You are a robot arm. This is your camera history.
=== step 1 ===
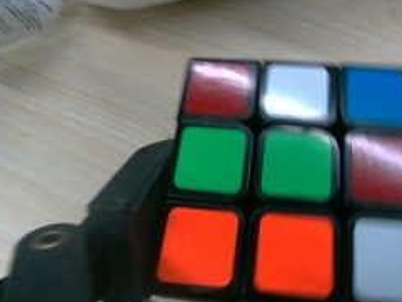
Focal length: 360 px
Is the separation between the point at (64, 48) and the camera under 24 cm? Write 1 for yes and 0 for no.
1
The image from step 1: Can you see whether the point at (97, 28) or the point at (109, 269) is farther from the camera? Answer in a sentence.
The farther one is the point at (97, 28).
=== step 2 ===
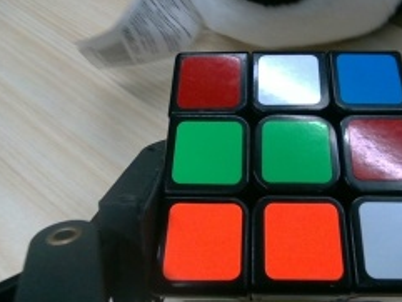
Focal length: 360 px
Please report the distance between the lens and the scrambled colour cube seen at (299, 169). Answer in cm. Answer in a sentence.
The camera is 6.7 cm from the scrambled colour cube seen at (299, 169).
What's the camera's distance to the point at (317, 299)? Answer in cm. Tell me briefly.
Maybe 6.4 cm.
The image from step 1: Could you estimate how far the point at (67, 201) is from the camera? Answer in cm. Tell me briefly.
Roughly 14.6 cm.
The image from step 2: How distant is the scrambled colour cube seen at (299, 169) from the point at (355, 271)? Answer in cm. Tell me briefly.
approx 2.0 cm
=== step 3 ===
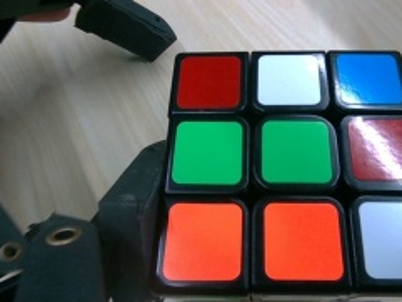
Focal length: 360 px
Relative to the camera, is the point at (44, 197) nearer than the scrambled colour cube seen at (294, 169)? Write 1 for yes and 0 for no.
0
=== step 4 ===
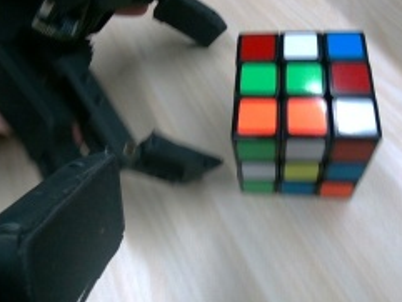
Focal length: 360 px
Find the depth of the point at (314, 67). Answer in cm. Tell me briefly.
14.3 cm.
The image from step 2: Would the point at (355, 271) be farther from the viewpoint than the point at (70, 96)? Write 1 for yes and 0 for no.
0
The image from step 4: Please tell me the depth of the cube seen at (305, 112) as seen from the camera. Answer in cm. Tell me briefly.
Around 13.4 cm.
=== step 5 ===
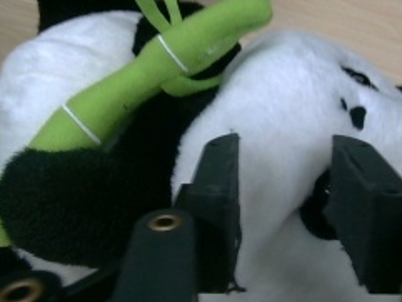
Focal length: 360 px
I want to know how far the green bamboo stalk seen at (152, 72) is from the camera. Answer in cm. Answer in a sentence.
It's 13.6 cm away.
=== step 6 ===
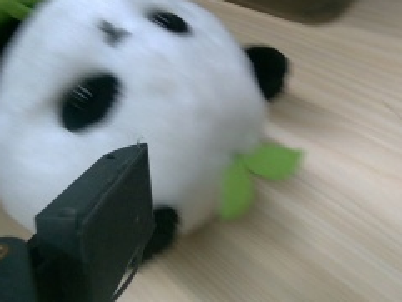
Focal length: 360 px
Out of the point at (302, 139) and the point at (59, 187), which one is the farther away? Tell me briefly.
the point at (302, 139)
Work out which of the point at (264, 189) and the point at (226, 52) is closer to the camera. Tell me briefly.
Closer: the point at (226, 52)
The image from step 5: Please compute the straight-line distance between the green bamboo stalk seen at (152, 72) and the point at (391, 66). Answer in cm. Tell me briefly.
Roughly 19.8 cm.
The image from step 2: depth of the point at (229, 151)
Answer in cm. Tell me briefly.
7.0 cm, roughly.
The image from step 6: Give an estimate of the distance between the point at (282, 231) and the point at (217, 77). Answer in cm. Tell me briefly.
Around 9.2 cm, point to point.
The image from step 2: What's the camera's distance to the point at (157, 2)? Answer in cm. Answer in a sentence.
It's roughly 16.6 cm from the lens.
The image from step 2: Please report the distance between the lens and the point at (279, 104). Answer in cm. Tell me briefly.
Estimated at 7.3 cm.
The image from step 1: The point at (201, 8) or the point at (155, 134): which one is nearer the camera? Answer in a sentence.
The point at (155, 134) is in front.
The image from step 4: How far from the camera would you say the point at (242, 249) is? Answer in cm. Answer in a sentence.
Its depth is about 17.0 cm.
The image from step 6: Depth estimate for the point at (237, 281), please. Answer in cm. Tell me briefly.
Roughly 18.7 cm from the viewpoint.
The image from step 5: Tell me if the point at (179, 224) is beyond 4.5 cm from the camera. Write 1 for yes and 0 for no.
1
